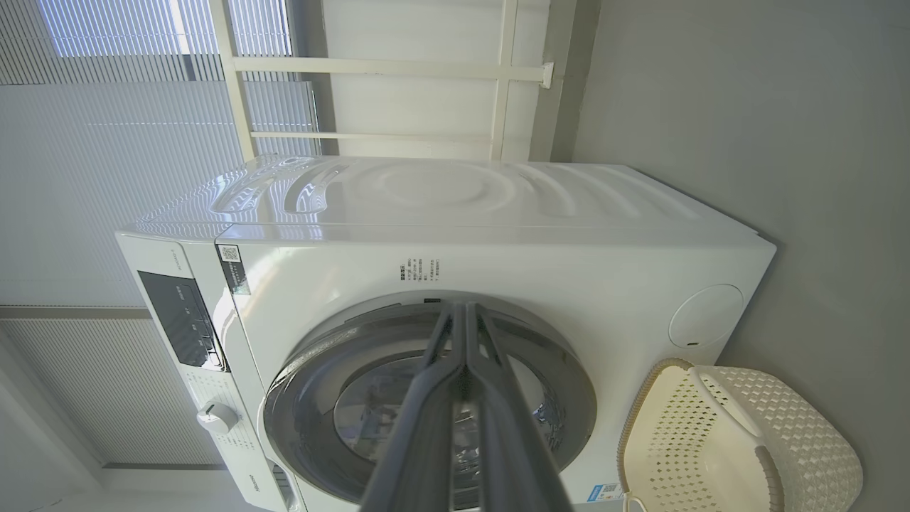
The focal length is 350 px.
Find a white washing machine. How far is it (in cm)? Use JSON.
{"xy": [498, 270], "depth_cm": 41.0}
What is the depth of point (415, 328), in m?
0.387
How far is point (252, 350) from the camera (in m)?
0.451
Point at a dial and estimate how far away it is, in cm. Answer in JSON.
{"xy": [214, 418], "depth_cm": 48.5}
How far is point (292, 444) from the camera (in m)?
0.457
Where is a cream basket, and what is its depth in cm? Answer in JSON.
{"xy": [803, 434], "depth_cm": 31.2}
